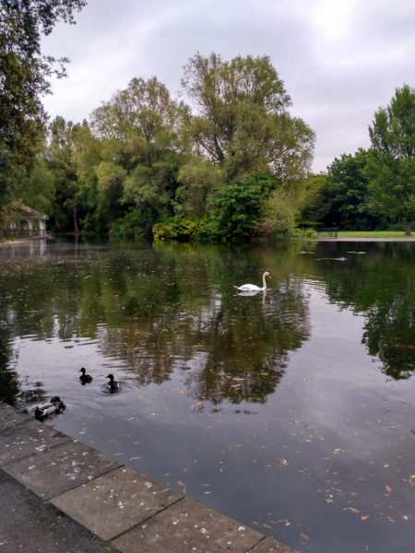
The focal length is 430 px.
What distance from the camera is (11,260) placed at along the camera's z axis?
26.7 m

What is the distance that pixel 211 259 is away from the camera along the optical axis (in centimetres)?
2642

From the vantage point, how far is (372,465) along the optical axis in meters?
4.52

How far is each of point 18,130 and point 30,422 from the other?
7904 millimetres

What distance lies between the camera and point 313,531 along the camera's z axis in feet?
11.9

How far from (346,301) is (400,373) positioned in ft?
20.1

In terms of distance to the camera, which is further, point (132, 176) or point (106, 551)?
point (132, 176)

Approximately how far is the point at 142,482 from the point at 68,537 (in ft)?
2.69

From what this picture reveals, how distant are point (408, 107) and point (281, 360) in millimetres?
56986

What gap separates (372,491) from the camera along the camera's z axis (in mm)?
4105

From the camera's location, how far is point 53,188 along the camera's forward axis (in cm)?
6197

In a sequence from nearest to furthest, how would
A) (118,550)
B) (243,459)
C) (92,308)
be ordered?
(118,550), (243,459), (92,308)

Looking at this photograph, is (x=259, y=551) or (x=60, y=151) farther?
(x=60, y=151)

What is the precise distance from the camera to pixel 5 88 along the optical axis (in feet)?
31.5

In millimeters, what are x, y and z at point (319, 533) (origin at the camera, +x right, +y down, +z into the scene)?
(937, 2148, 3611)

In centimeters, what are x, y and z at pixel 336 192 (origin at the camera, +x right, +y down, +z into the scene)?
(2140, -1403, 7181)

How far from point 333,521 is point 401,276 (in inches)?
631

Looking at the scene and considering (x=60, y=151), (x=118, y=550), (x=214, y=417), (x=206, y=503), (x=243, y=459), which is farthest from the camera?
(x=60, y=151)

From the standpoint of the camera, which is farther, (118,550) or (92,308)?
(92,308)

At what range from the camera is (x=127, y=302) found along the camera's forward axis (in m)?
12.9

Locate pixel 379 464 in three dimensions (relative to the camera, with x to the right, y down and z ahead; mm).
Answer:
(1803, 1977, 4527)

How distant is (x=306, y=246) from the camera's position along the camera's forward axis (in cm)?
3781

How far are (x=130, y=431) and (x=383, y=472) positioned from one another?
286 centimetres
